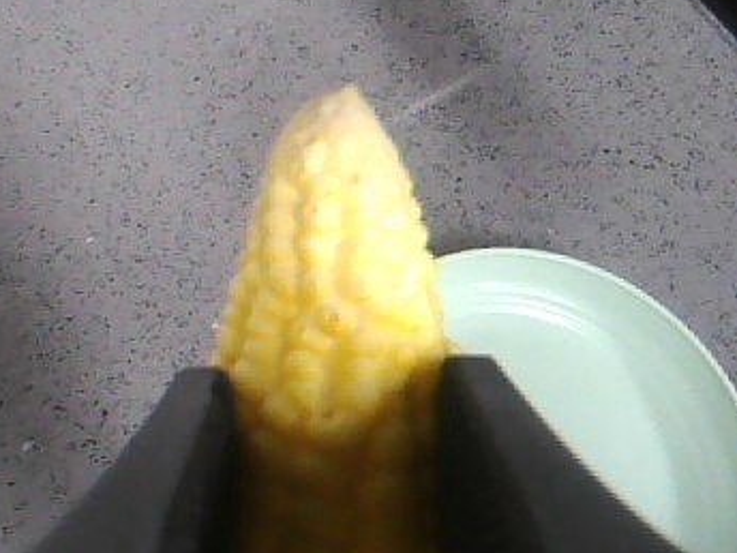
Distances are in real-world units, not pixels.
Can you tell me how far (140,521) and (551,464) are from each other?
0.035 meters

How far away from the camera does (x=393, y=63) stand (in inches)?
20.76

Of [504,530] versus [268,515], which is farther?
[268,515]

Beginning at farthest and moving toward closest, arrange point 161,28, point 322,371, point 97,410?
point 161,28 → point 97,410 → point 322,371

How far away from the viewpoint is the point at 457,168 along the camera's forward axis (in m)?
0.504

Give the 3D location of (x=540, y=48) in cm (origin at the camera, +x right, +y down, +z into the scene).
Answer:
(9.0, -11.9, 54.3)

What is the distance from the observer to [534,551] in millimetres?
82

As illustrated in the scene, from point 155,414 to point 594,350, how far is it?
0.381 metres

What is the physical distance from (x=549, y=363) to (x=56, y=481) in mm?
208

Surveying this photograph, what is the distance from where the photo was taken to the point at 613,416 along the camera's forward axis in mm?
454

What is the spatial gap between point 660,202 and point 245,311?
0.426 m

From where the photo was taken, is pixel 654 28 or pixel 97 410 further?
pixel 654 28

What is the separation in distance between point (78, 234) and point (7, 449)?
96mm

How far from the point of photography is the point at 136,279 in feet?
1.503

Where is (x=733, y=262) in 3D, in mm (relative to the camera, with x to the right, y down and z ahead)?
(172, -7, 504)

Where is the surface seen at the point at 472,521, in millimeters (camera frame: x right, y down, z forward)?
(10, 22, 101)

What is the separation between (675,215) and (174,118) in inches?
9.63

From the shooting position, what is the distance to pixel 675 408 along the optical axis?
45.9cm

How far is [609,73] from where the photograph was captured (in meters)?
0.542

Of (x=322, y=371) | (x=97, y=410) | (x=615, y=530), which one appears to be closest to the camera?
(x=615, y=530)

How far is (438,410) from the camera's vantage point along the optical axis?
0.113 m

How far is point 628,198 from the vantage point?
20.10 inches
